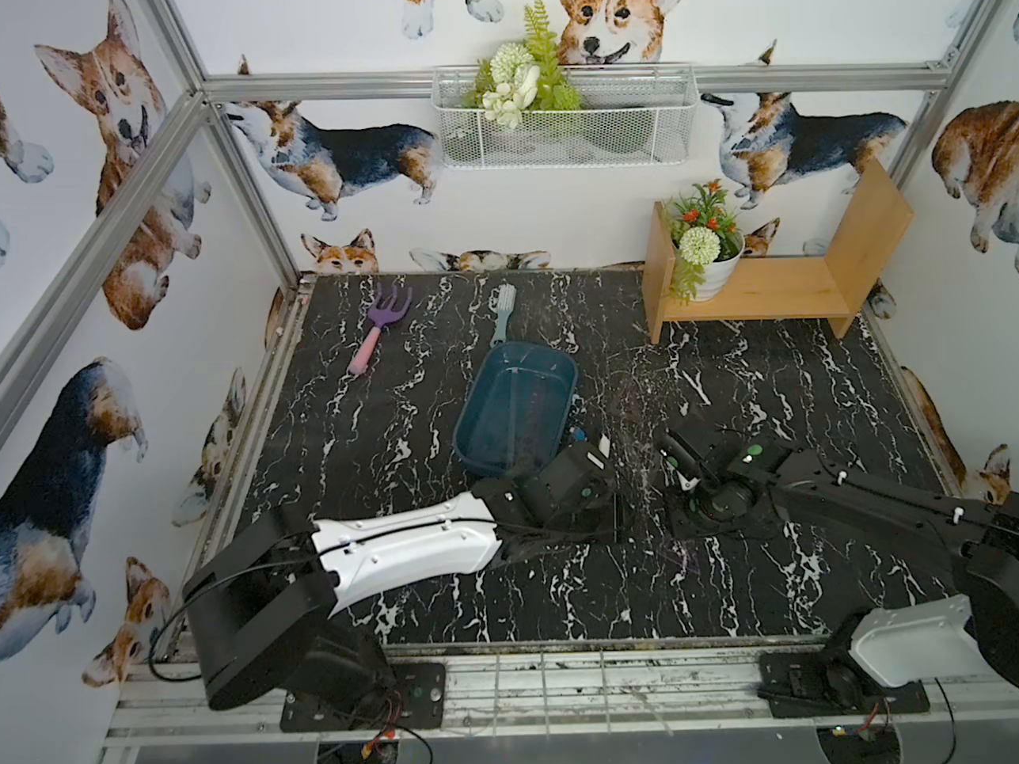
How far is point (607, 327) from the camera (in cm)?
115.4
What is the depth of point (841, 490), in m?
0.549
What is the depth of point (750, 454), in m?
0.632
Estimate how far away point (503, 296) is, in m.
1.186
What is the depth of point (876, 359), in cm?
110.1
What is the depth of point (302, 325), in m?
1.165
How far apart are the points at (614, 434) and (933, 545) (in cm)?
55.9
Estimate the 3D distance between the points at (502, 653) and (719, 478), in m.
0.402
